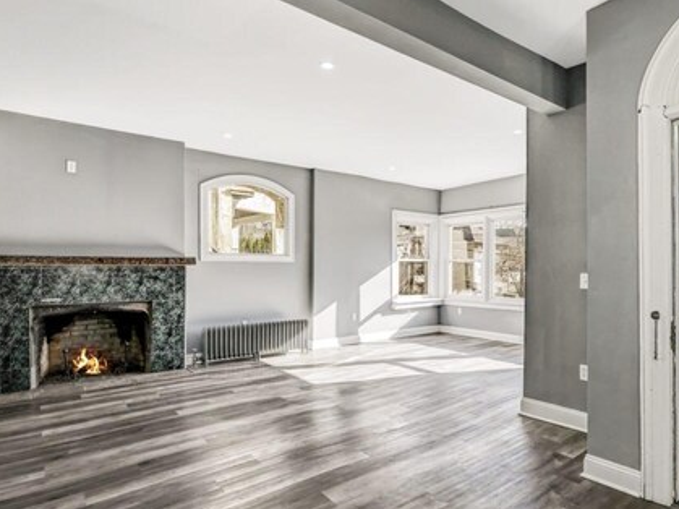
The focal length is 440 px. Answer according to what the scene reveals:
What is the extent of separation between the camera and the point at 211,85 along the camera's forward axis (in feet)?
13.0

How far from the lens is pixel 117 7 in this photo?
2.84m

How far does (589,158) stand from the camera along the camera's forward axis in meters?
2.55

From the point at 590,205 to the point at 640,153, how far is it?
0.39 m

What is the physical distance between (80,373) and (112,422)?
1956 millimetres

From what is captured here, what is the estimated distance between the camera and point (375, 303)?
7.60 meters

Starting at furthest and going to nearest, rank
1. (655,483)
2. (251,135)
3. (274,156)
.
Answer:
(274,156) → (251,135) → (655,483)

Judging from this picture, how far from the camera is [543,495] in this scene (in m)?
2.33

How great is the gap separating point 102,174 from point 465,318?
6004 millimetres

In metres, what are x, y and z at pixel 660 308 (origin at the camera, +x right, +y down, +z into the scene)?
(1.72, 0.29, 2.18)

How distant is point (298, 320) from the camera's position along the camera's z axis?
21.8 ft

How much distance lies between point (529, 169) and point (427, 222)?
4.64 metres

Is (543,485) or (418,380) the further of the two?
(418,380)

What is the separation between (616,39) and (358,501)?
9.76ft

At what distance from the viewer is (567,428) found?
3.28 m

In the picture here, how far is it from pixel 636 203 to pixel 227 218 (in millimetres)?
5230

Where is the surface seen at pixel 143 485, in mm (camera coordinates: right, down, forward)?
(-1126, 1350, 2669)

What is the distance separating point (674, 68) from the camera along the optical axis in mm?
2169

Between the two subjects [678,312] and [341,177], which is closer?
[678,312]

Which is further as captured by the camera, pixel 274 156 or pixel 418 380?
pixel 274 156

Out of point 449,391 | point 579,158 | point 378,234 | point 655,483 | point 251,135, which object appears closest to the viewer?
point 655,483

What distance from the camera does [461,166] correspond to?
650 cm

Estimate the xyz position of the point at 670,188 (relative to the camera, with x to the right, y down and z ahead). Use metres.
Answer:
(1.76, -0.35, 2.19)
